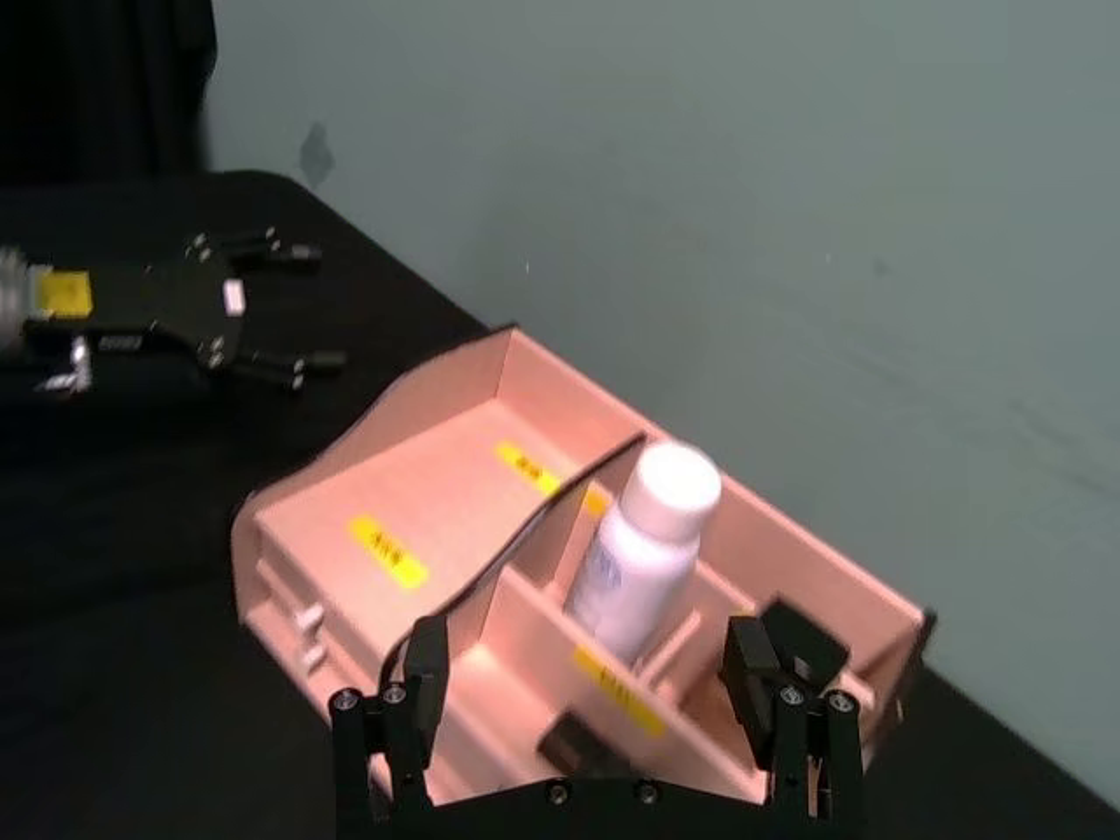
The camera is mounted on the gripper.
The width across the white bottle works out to 42mm.
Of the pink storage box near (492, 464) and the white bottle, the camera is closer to the white bottle.
